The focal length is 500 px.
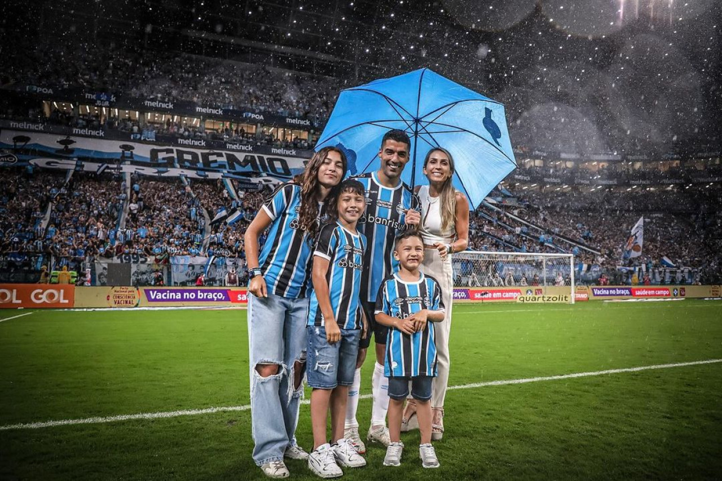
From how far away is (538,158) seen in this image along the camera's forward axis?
49.2 m

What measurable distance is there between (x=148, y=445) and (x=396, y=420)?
208 centimetres

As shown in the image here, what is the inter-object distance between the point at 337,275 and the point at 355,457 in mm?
1338

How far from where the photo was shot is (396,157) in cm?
420

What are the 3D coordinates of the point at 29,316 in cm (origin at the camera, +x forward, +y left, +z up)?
(1436, 947, -218)

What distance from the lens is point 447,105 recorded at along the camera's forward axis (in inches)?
180

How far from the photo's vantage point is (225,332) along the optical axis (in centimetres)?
1179

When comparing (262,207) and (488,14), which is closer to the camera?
(262,207)

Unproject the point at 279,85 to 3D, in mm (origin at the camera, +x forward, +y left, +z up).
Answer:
(39969, 6469, 12290)

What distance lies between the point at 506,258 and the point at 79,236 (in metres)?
20.5

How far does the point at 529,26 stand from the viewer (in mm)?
34000

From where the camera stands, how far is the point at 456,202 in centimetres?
459

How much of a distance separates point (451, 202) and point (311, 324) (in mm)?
1758

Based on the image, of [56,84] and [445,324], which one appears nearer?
[445,324]

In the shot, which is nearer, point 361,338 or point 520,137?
point 361,338

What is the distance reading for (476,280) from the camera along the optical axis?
23078 mm

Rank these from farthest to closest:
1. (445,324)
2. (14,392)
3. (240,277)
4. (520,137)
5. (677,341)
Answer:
(520,137)
(240,277)
(677,341)
(14,392)
(445,324)

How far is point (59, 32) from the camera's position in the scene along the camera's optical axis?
34.2 m

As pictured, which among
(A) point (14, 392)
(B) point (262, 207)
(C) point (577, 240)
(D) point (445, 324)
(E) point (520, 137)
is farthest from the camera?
(E) point (520, 137)

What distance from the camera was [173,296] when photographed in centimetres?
1923

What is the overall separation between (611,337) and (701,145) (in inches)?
1990

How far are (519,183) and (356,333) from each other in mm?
45150

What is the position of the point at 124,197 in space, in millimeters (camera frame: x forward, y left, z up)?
(28438, 13363, 2437)
